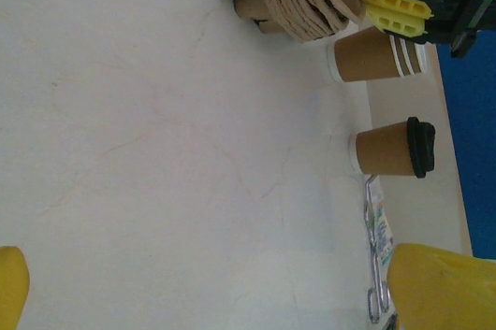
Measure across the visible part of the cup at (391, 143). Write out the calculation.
True size: about 7.3 cm
Edge pixels: (391, 174), (392, 124)
Size in pixels = sqrt((392 - 391)^2 + (174 - 124)^2) = 50 px
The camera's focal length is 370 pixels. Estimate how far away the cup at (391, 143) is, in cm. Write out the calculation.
Depth = focal length * true size / size in pixels = 370 * 7.3 / 50 = 54.0 cm
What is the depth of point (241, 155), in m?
0.306
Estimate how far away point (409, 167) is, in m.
0.508
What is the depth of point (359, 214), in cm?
55.7
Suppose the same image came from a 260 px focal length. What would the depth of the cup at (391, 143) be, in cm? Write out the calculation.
Depth = focal length * true size / size in pixels = 260 * 7.3 / 50 = 38.0 cm
